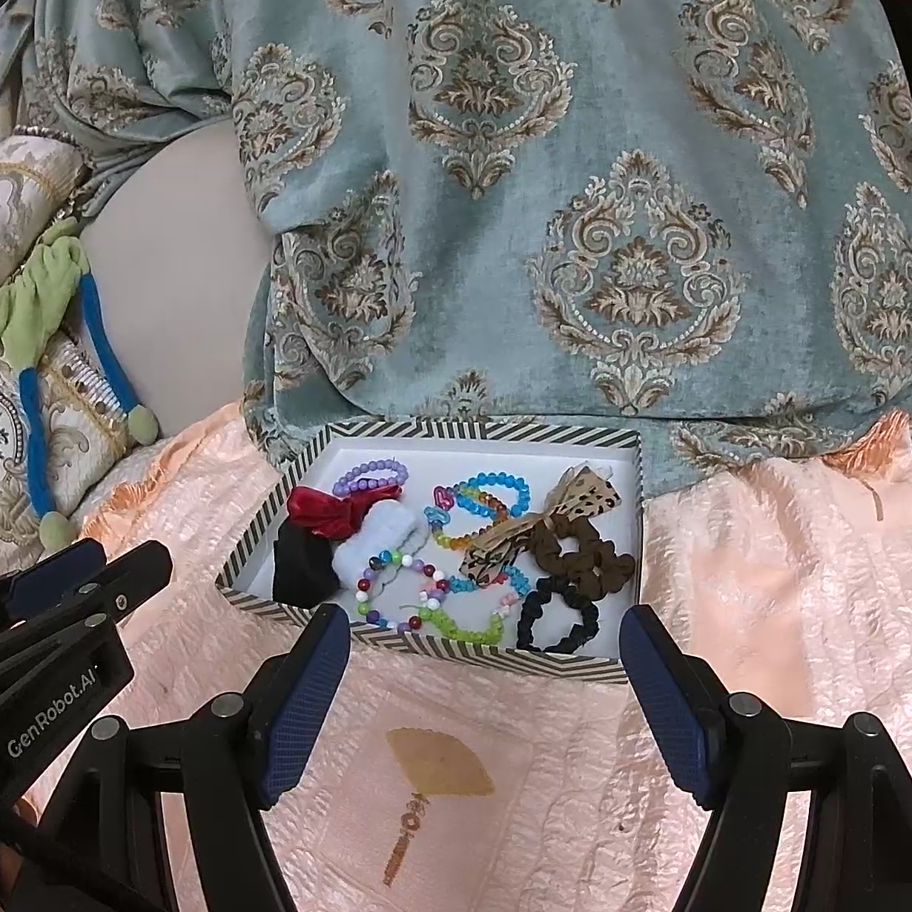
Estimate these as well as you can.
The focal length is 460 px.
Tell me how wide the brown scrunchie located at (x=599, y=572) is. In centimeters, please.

4.3 centimetres

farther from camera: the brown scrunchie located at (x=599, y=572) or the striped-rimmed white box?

the striped-rimmed white box

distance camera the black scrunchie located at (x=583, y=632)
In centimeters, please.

27.8 centimetres

